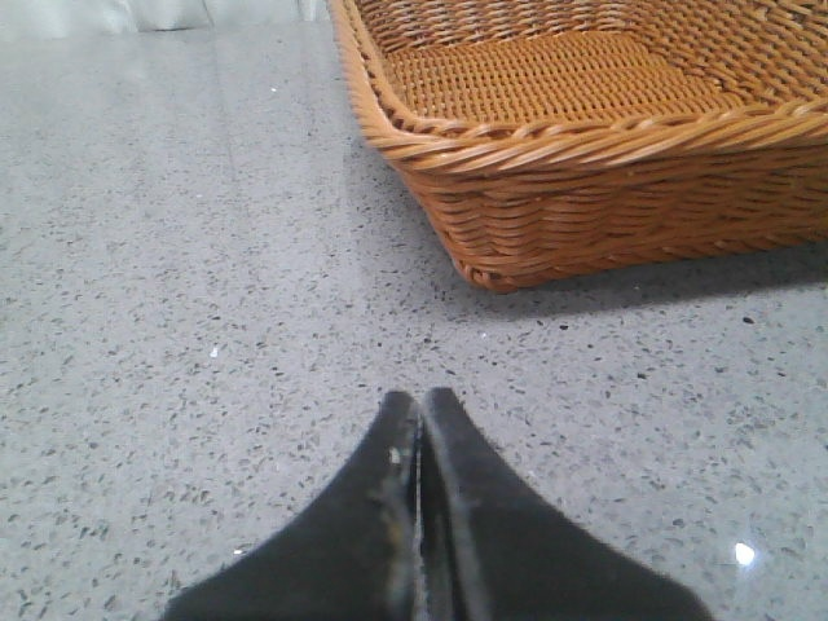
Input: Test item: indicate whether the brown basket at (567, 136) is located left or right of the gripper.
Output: right
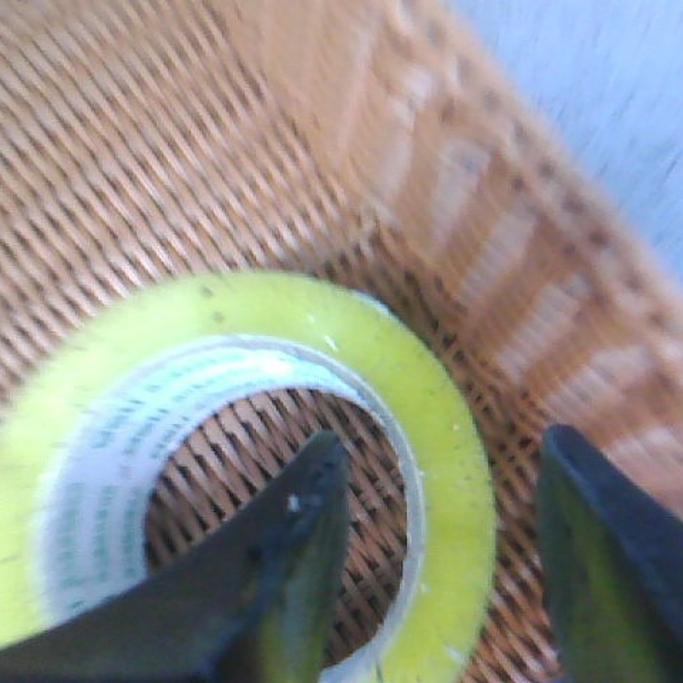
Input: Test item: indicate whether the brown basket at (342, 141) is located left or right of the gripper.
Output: left
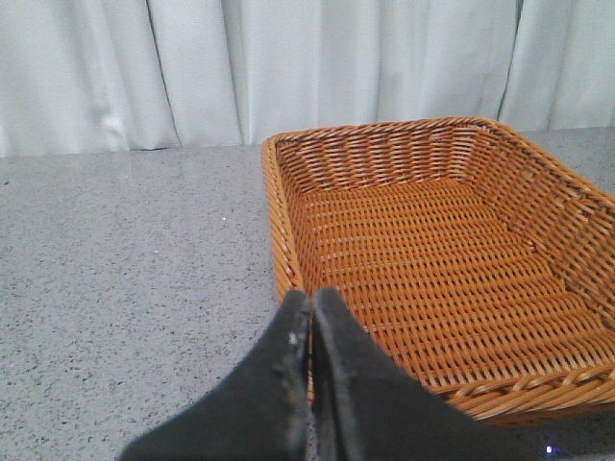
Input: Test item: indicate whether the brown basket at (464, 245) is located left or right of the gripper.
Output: right
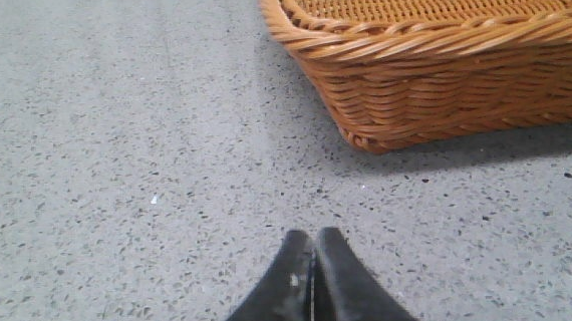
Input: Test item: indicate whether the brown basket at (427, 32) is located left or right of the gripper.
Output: right
